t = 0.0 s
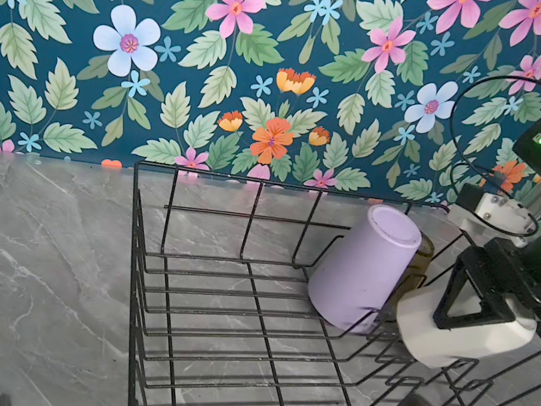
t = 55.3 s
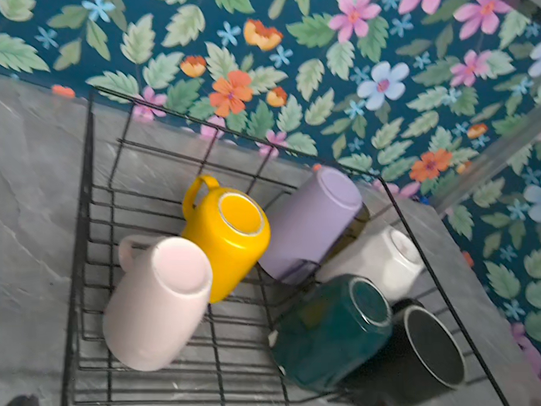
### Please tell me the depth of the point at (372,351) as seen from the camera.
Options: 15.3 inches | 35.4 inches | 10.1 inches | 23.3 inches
15.3 inches

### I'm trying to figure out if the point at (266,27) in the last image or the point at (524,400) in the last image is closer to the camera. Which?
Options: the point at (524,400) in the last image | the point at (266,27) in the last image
the point at (266,27) in the last image

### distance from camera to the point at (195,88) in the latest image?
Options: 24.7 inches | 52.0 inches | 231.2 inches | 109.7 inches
24.7 inches

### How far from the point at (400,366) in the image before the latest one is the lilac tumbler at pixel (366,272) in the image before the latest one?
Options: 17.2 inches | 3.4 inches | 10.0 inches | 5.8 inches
5.8 inches

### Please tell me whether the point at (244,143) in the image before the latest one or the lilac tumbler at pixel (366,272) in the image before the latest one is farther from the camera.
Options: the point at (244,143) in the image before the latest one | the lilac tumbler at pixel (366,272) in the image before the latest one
the point at (244,143) in the image before the latest one

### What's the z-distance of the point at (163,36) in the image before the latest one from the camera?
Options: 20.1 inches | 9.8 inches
20.1 inches

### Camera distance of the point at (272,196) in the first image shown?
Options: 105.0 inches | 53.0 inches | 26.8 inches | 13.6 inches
26.8 inches

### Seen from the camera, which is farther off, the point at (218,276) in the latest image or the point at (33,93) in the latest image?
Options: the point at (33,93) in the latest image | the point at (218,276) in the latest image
the point at (33,93) in the latest image

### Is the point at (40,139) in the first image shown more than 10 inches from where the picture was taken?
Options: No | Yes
Yes

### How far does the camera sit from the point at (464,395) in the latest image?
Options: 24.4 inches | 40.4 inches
24.4 inches

